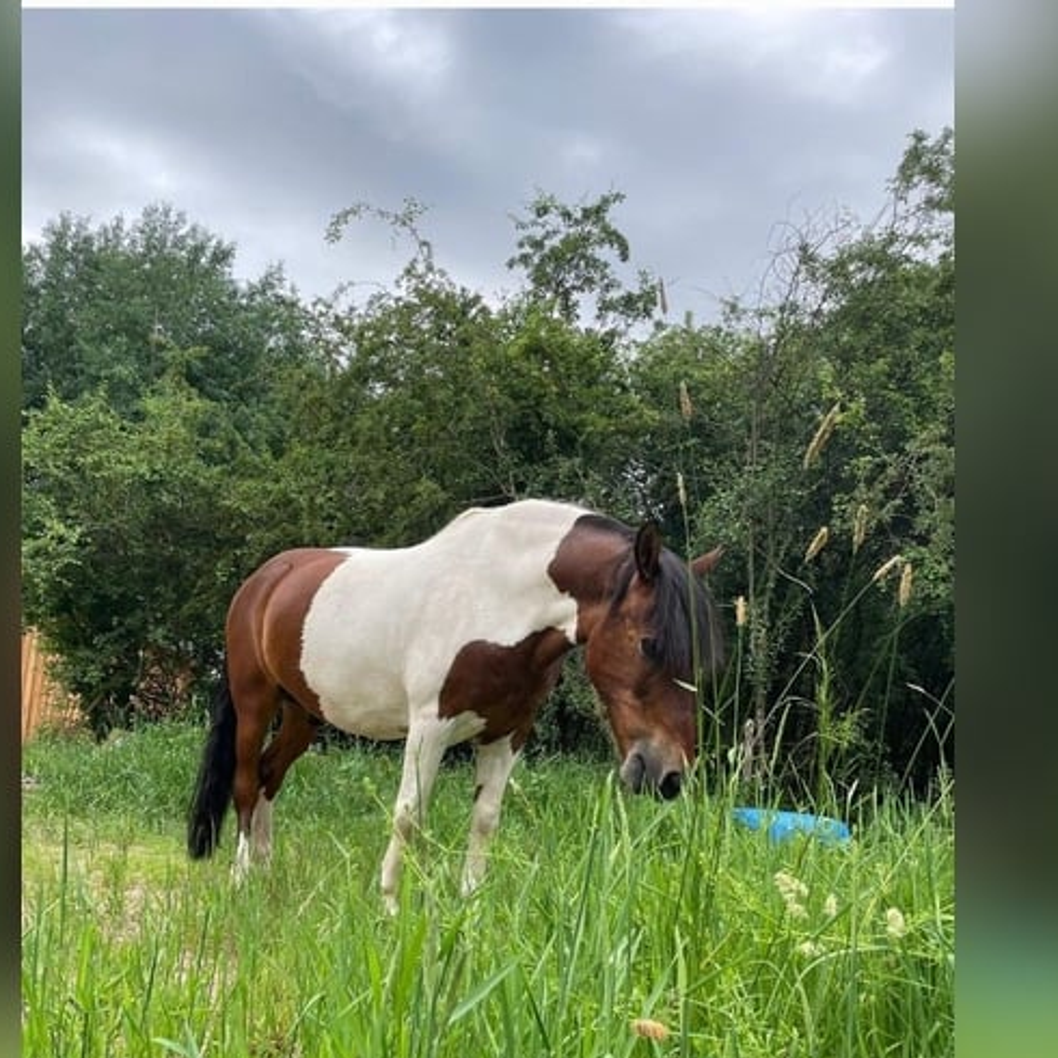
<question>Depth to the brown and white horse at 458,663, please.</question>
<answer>Depth: 428 cm.</answer>
